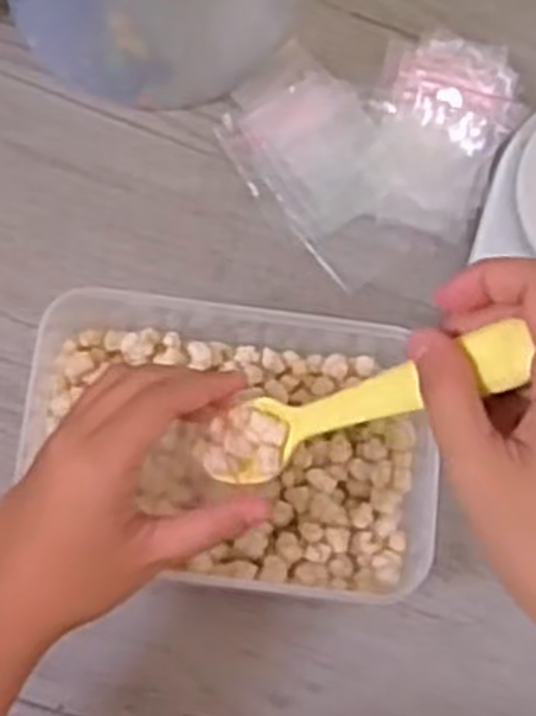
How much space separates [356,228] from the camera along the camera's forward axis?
1.927 ft

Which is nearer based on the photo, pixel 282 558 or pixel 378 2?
pixel 282 558

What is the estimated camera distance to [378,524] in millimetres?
489

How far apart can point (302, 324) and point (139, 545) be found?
168 millimetres

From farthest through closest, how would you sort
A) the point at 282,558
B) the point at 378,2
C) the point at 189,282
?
the point at 378,2 → the point at 189,282 → the point at 282,558

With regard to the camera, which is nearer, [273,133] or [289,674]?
[289,674]

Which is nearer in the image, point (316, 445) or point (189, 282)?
point (316, 445)

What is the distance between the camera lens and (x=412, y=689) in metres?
0.524

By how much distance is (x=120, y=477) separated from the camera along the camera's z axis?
38.3 cm

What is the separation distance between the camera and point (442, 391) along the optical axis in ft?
1.066

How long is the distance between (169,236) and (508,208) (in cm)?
18.7

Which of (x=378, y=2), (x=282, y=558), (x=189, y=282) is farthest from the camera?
(x=378, y=2)

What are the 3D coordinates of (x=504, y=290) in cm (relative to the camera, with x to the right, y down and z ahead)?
(7.2, -2.1, 32.6)

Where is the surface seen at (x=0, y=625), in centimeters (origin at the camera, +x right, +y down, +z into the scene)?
(-10.0, 10.1, 38.2)

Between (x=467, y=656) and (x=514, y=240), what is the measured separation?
0.728 ft

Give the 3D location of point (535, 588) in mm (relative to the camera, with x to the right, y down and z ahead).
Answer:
(77, 67, 306)

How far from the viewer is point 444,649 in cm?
52.9

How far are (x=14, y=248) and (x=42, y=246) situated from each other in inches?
0.61

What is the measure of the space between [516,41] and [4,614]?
0.465 meters

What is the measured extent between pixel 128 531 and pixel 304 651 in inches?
6.46

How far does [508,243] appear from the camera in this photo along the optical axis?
1.898 ft

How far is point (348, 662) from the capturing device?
52.2 cm

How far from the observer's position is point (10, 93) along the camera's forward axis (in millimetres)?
589
